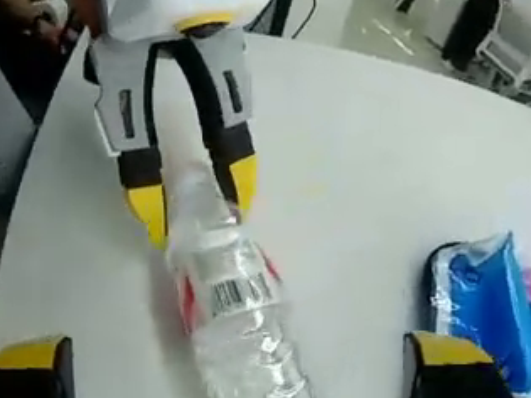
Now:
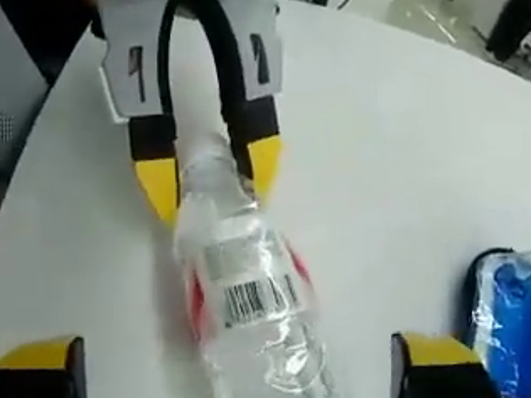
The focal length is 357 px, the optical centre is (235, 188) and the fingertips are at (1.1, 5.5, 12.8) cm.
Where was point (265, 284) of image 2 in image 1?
[243, 281]
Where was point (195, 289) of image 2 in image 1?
[187, 289]
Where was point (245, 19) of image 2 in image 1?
[218, 58]
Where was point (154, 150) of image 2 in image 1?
[143, 179]
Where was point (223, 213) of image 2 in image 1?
[207, 226]
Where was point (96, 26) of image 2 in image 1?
[90, 73]
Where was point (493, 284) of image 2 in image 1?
[448, 272]
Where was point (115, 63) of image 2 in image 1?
[108, 105]
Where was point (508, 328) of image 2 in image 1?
[466, 308]
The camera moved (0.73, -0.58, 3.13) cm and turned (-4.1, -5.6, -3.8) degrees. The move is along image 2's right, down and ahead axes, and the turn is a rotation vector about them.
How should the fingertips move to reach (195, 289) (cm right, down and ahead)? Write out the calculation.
Same point in image 1: (187, 289)
Lens distortion: small
With the camera's turn undone = (187, 289) rotated by (4.1, 5.6, 3.8) degrees = (217, 259)
Disparity in y = 259 - 289 = -30 px
Pixels from centre = 259 - 188 = 71 px
Depth = (focal length * move down - pixels from centre * move ahead) / disparity = (357 * (-0.58) - 71 * 3.13) / (-30) = (-207.06 - 222.23) / (-30) = -429.29 / (-30) = 14.3 cm
Right of the camera ~ -1.6 cm
Down from the camera ~ 4.2 cm
Offset = (right, down, depth) - fingertips = (-1.6, 4.2, 14.3) - (1.1, 5.5, 12.8) = (-2.7, -1.3, 1.5) cm
Between the fingers? no
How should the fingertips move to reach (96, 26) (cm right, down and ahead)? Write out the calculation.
Same point in image 1: (90, 73)
Lens distortion: noticeable, but triangulation still works here
With the camera's turn undone = (90, 73) rotated by (4.1, 5.6, 3.8) degrees = (135, 40)
Disparity in x = 135 - 96 = 39 px
Pixels from centre = 135 - 235 = -100 px
Depth = (focal length * move right - pixels from centre * move ahead) / disparity = (357 * 0.73 - (-100) * 3.13) / 39 = (260.61 - (-313)) / 39 = 573.61 / 39 = 14.7 cm
Right of the camera ~ -6.5 cm
Down from the camera ~ -7.7 cm
Offset = (right, down, depth) - fingertips = (-6.5, -7.7, 14.7) - (1.1, 5.5, 12.8) = (-7.6, -13.2, 1.9) cm
Between the fingers? no
